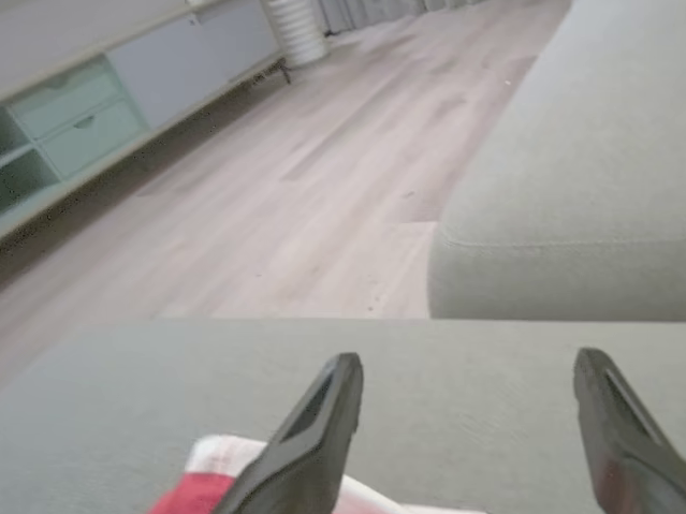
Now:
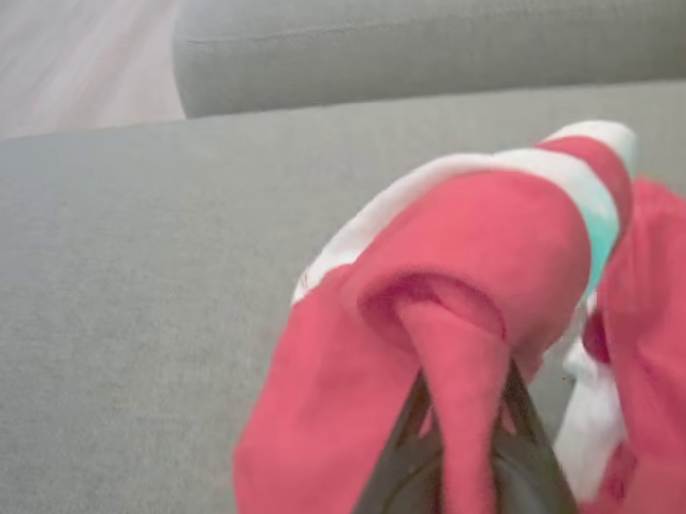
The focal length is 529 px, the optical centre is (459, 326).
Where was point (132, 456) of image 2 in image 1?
out of view
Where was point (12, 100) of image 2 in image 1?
[248, 260]
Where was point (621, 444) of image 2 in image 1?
out of view
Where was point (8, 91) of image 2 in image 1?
[246, 253]
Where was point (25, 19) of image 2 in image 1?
[268, 197]
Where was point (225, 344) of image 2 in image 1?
out of view
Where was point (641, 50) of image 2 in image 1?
out of view
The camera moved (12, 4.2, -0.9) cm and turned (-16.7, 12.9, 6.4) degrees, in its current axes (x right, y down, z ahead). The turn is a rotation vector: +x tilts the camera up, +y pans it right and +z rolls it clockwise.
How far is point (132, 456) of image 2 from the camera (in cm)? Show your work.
In image 1: out of view, so can't triangulate
Depth ≈ 23.2 cm
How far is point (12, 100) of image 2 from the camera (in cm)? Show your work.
In image 1: (248, 260)
Lens distortion: too large to triangulate
Depth ≈ 115.7 cm
